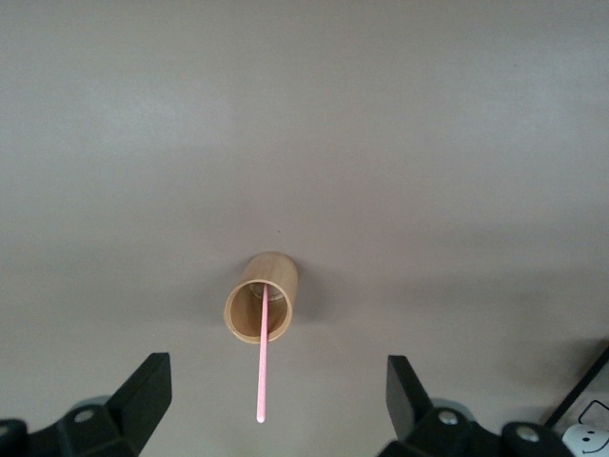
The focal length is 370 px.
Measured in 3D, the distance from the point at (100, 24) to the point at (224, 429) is 636mm.
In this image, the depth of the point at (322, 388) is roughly 584mm.
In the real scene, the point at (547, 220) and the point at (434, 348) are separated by 248mm, point to point.
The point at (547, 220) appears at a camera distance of 518mm.
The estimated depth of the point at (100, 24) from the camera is 491mm.
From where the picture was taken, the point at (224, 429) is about 607mm away.
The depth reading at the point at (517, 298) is 541mm.
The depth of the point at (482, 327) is 553mm.
